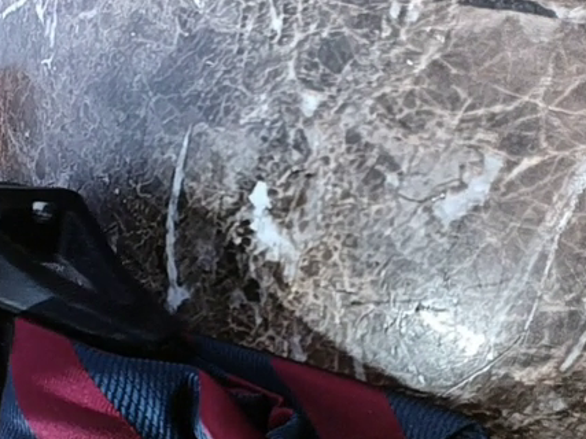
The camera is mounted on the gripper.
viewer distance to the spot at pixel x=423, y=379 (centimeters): 8.1
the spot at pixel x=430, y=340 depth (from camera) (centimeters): 8.0
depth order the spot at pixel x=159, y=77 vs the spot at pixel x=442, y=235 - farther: spot at pixel x=159, y=77
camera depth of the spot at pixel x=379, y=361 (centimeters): 8.8
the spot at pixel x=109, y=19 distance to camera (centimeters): 15.0
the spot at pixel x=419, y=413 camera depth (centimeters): 7.7
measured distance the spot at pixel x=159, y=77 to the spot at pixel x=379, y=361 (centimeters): 9.8
